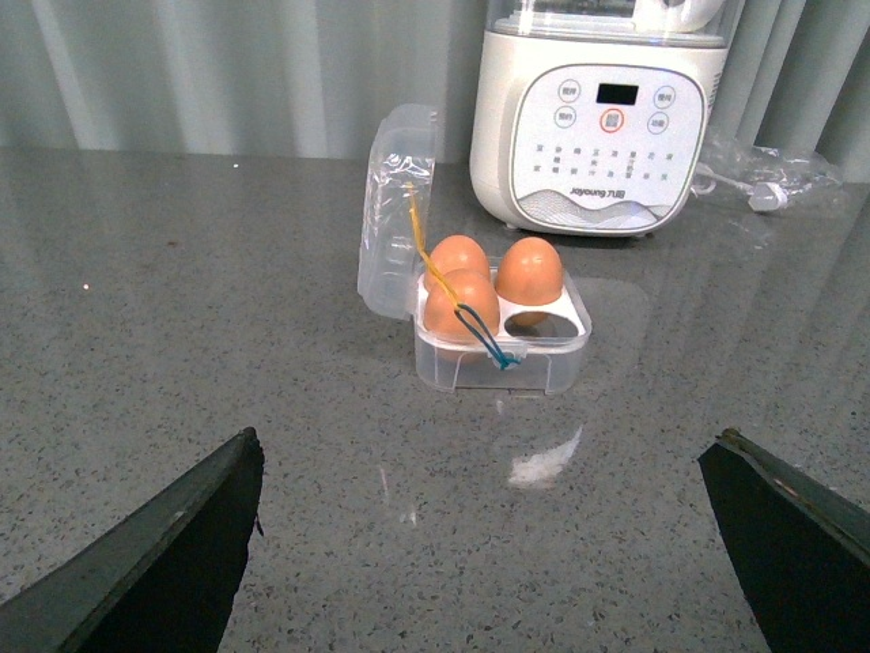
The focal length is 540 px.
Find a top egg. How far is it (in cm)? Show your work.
Location: (530, 271)
Opposite edges: (499, 268), (563, 274)
Apparent size = sqrt((563 - 499)**2 + (274 - 268)**2) = 64 px
True size ~ 3.9 cm
Depth = focal length * true size / apparent size = 540 * 3.9 / 64 = 32.9 cm
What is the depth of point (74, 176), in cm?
61.6
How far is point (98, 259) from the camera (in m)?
0.435
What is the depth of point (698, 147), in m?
0.435
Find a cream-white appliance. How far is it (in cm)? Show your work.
Location: (596, 91)
Opposite edges: (478, 104), (707, 120)
Apparent size = sqrt((707 - 478)**2 + (120 - 104)**2) = 230 px
True size ~ 18.7 cm
Depth = focal length * true size / apparent size = 540 * 18.7 / 230 = 43.9 cm
